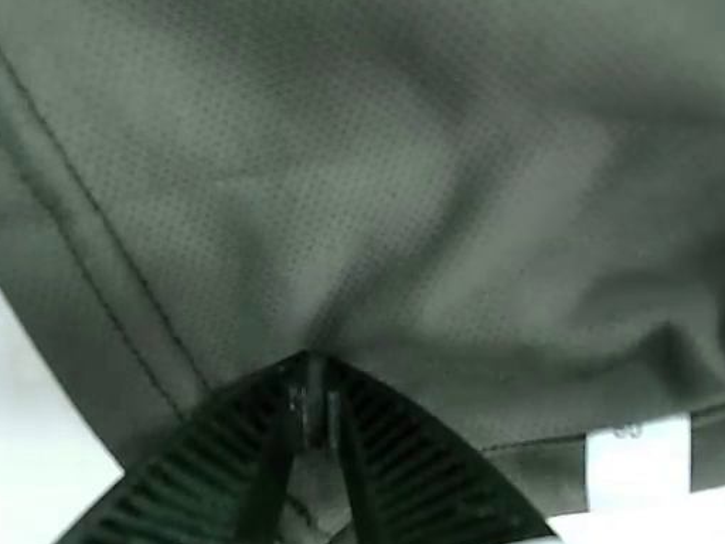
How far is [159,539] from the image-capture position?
7.8 cm

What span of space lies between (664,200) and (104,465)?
122mm

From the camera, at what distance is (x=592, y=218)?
120 millimetres

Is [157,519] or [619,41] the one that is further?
[619,41]

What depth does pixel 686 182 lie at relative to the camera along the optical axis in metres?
0.119

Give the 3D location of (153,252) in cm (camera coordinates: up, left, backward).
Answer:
(0.3, 3.6, -10.9)

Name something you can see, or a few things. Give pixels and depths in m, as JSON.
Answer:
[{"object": "shirt", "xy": [397, 152], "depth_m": 0.106}]

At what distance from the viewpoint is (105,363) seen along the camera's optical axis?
11.7 cm

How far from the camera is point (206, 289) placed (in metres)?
0.113

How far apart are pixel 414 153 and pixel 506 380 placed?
51 millimetres

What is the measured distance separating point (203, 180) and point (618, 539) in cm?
12.1

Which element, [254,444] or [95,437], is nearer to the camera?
[254,444]

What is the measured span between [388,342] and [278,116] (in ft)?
0.154

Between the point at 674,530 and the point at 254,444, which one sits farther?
the point at 674,530

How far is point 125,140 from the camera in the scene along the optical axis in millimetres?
103

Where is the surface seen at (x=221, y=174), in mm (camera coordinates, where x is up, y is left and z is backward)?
(16, 23, -105)

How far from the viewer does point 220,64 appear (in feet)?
0.328

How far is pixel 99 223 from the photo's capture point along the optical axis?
10.6cm
